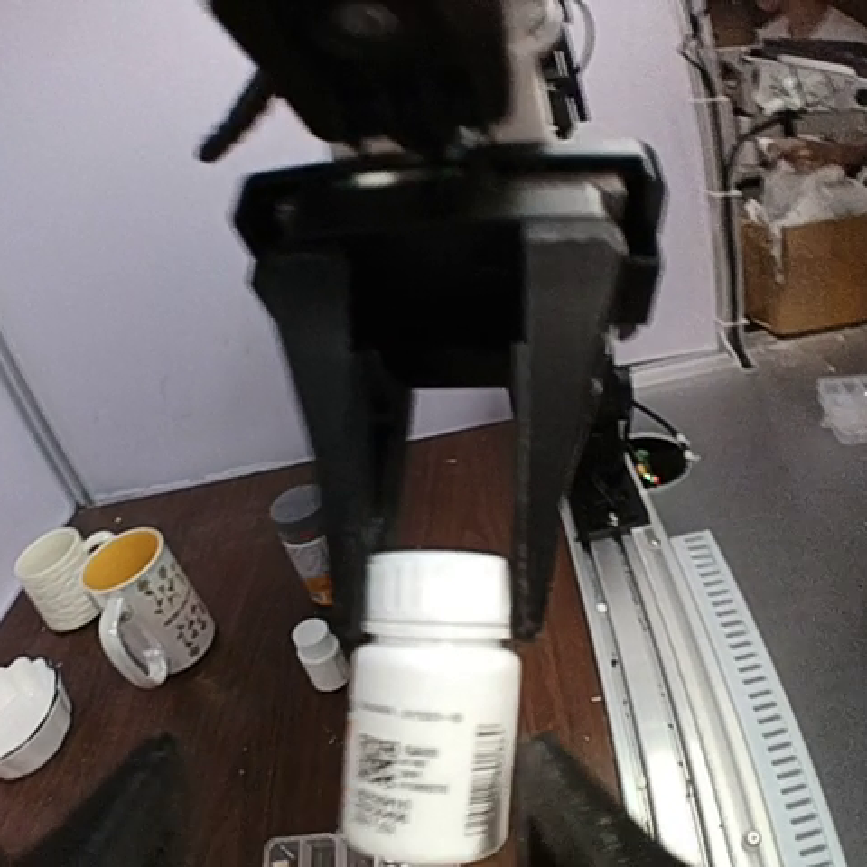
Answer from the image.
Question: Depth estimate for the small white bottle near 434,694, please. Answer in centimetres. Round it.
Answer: 10

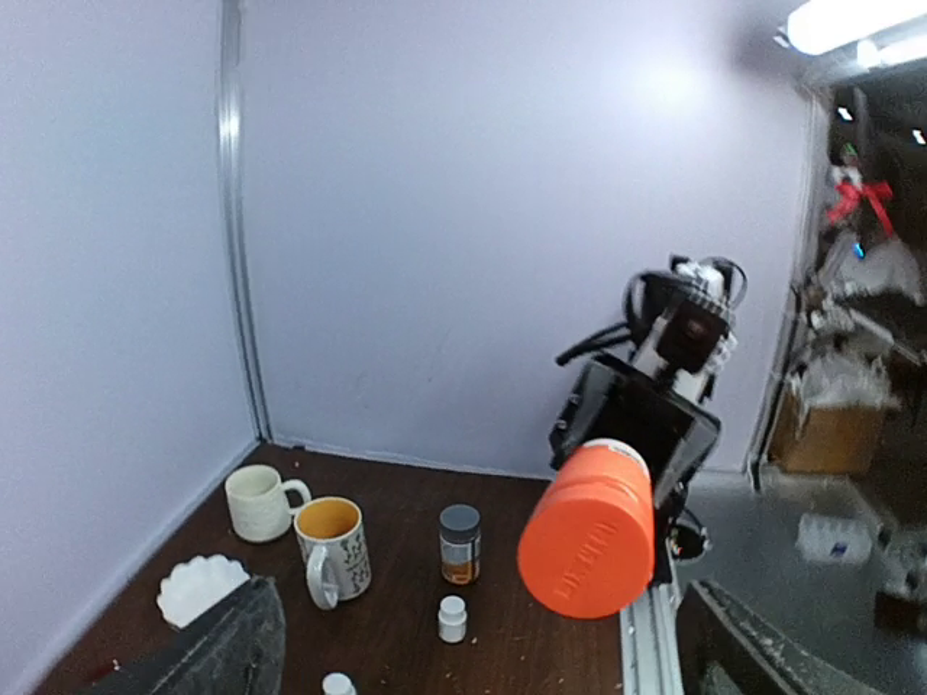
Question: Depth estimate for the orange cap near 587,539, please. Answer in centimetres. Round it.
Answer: 17

